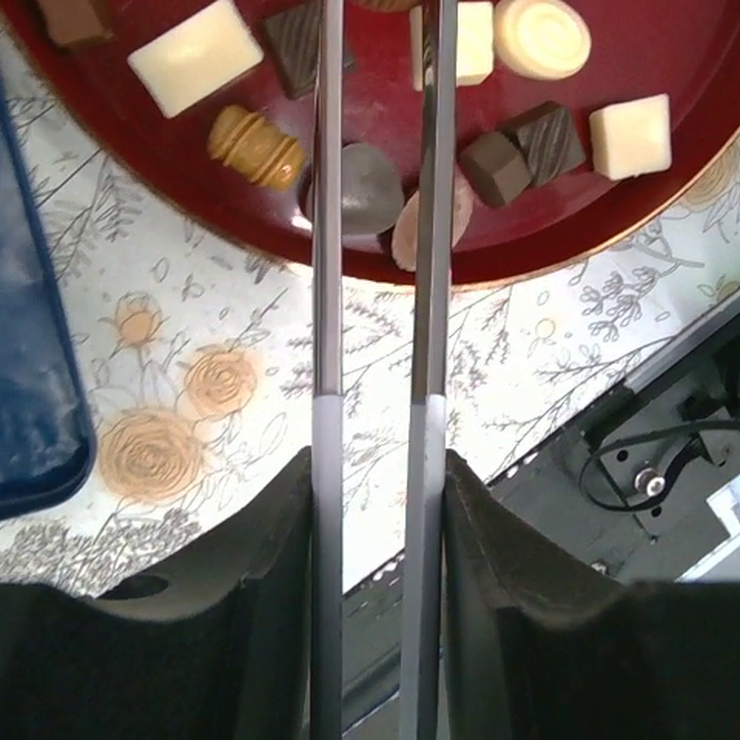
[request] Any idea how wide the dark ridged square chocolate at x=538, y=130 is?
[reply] about 2.2cm
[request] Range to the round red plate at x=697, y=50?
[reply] about 25.9cm
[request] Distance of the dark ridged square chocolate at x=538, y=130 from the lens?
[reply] about 24.1cm
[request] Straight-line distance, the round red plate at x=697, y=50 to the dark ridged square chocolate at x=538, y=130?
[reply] about 7.9cm
